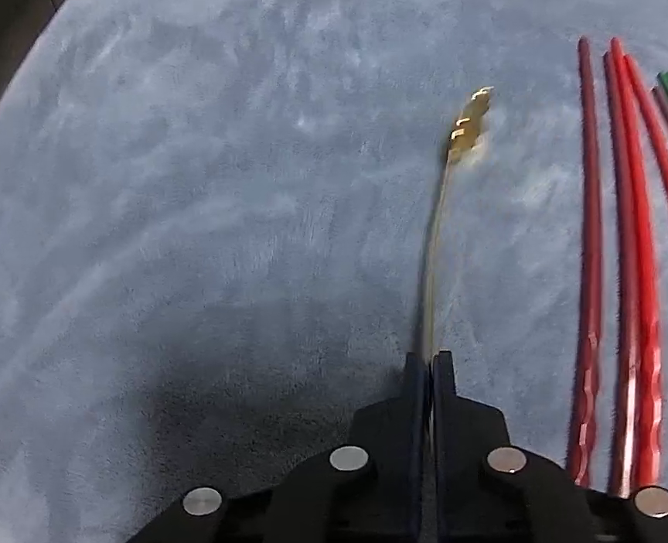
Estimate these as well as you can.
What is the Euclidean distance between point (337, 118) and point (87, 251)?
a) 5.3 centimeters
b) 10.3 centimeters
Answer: b
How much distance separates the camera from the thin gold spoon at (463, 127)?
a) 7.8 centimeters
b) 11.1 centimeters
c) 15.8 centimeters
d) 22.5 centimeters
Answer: c
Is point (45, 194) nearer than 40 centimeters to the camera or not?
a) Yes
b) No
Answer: a
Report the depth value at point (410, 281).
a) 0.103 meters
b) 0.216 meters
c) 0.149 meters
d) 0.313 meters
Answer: c
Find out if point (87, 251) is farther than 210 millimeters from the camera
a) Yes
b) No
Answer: b
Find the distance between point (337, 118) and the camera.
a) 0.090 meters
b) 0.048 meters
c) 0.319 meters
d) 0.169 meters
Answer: d
